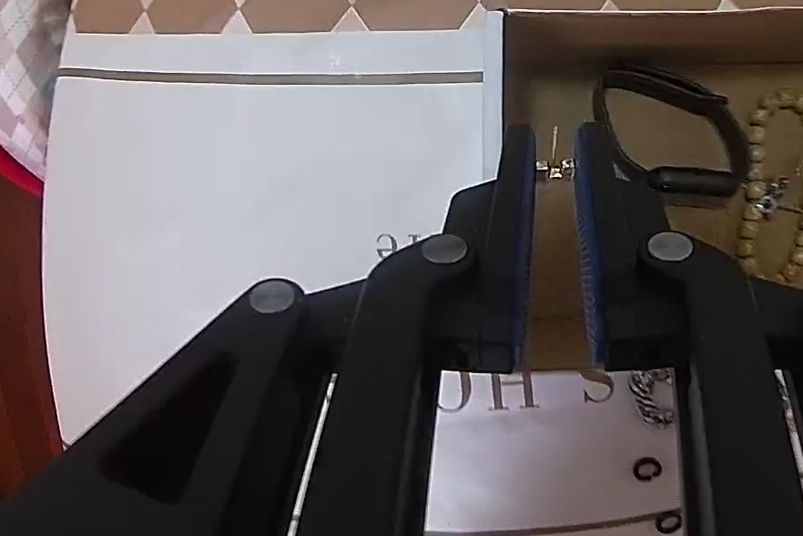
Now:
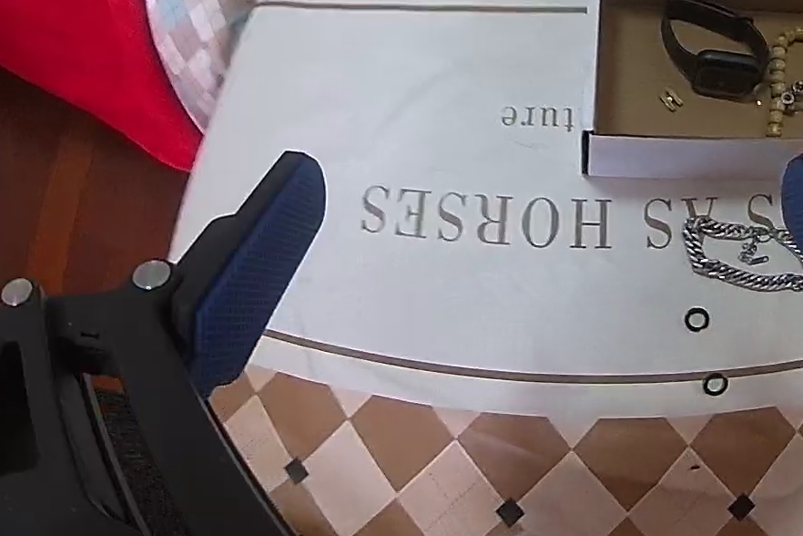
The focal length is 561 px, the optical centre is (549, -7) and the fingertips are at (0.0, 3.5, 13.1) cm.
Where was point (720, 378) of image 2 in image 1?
[674, 516]
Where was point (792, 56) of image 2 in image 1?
[773, 132]
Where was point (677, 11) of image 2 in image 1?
[616, 82]
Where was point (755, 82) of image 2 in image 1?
[727, 196]
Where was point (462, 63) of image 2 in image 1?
[312, 165]
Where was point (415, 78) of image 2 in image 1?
[255, 189]
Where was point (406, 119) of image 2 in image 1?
[252, 248]
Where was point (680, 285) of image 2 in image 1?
[628, 438]
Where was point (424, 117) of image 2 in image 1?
[273, 247]
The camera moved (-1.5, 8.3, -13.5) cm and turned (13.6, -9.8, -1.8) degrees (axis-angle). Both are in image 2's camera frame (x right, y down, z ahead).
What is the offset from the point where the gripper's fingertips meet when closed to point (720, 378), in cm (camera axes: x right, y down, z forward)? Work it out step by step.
Same point in image 1: (674, 516)
Lens distortion: too large to triangulate
Depth by eye ≈ 23.4 cm
Right of the camera ≈ 9.0 cm
Down from the camera ≈ 20.3 cm
Offset = (right, down, depth) − fingertips = (9.0, 20.3, 23.4) − (0.0, 3.5, 13.1) = (9.0, 16.8, 10.3) cm
Between the fingers? no
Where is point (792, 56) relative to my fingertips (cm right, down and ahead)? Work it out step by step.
Same point in image 1: (773, 132)
Lens distortion: significant, but it mostly cancels in the depth
Corrected for the turn = (773, 132) rotated by (-13.6, 9.8, 1.8) degrees = (917, 318)
Disparity in y = 318 − 56 = 262 px
Pixels from centre = 318 − (-7) = 325 px
Depth = (focal length × move down − pixels from centre × move ahead) / disparity = (561 × 8.3 − 325 × (-13.5)) / 262 = (4656.3 − (-4387.5)) / 262 = 9043.8 / 262 = 34.5 cm
Right of the camera ≈ 16.1 cm
Down from the camera ≈ 4.1 cm
Offset = (right, down, depth) − fingertips = (16.1, 4.1, 34.5) − (0.0, 3.5, 13.1) = (16.1, 0.6, 21.4) cm
Between the fingers? no
